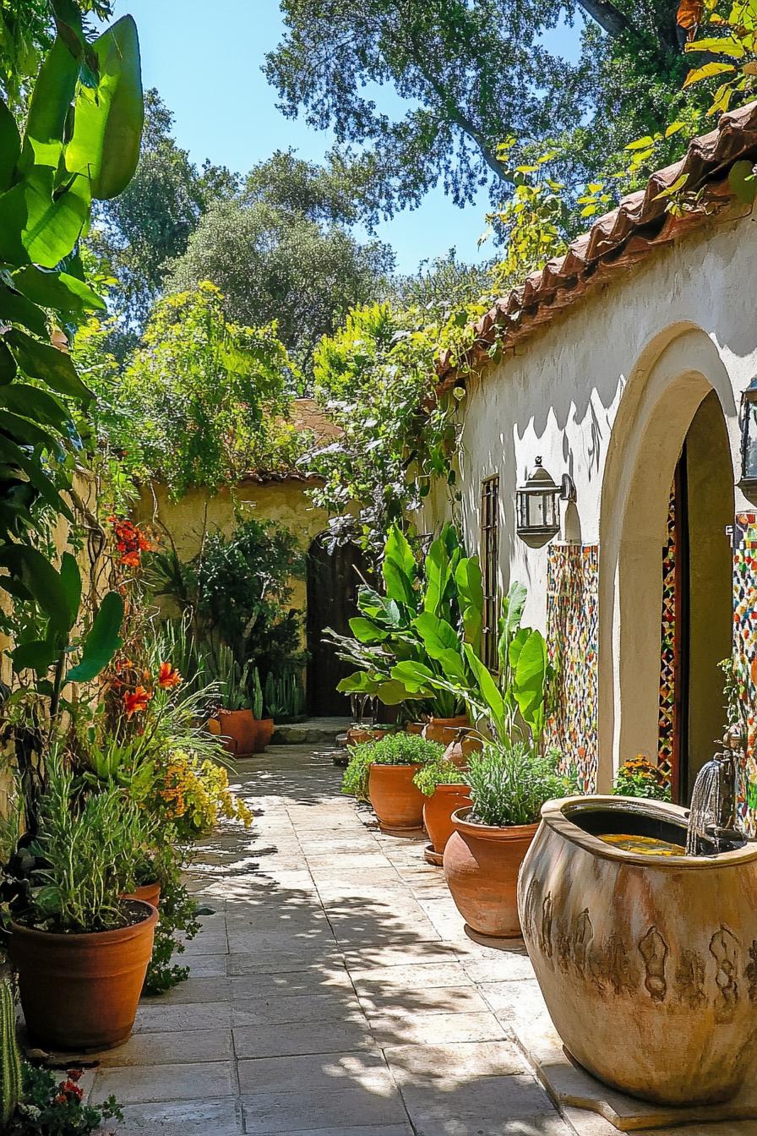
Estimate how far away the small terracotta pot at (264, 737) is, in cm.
1178.9
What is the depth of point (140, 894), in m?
4.910
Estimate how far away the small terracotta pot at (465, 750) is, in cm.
716.8
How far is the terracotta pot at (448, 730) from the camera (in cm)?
816.4
